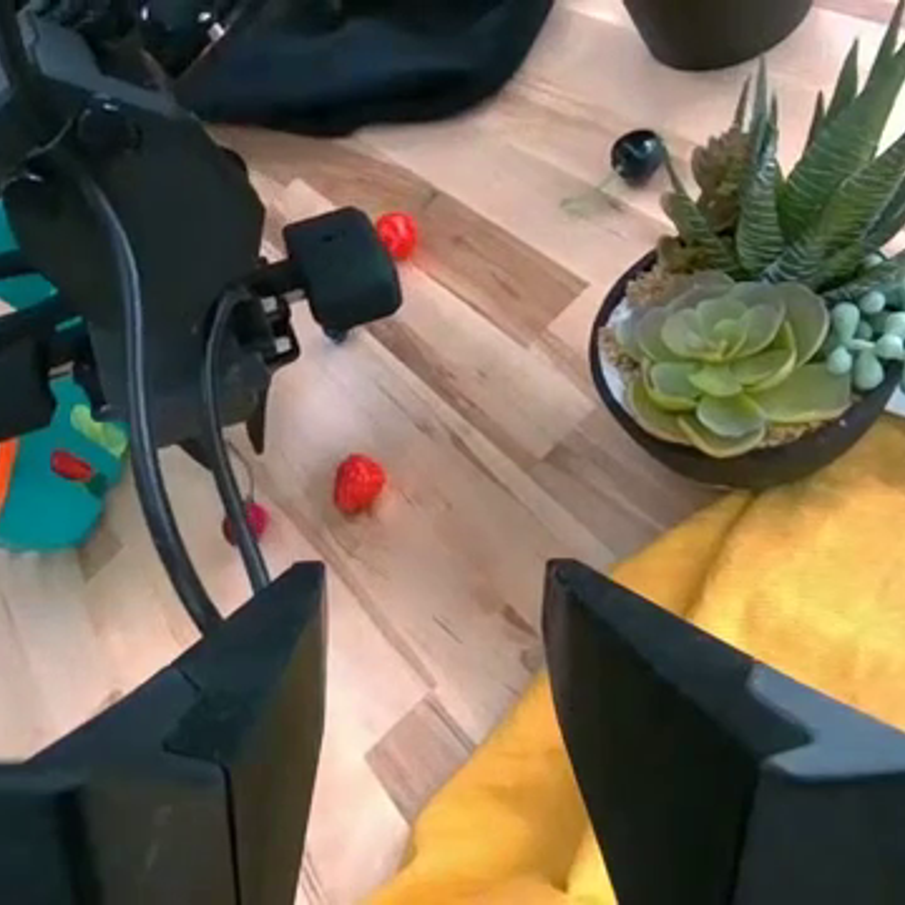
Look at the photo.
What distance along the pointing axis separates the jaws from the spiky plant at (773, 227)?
About 15.8 centimetres
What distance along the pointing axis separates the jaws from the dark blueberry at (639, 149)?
About 31.8 centimetres
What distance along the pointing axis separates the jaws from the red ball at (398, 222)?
About 36.4 centimetres
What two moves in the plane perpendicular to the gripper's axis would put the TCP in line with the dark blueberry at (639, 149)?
11.8 centimetres to the right and 5.6 centimetres up
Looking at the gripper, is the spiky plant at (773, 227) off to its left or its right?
Right
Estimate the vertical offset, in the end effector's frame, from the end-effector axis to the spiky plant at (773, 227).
3.4 centimetres up
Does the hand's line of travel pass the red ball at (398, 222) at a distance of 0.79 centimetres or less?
No
